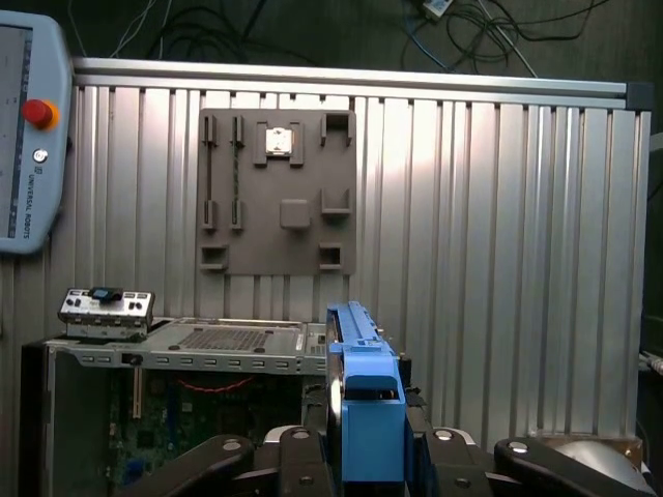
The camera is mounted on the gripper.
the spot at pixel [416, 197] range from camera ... 550 millimetres
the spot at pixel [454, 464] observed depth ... 98 millimetres
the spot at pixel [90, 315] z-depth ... 410 millimetres
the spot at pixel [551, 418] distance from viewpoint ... 561 millimetres
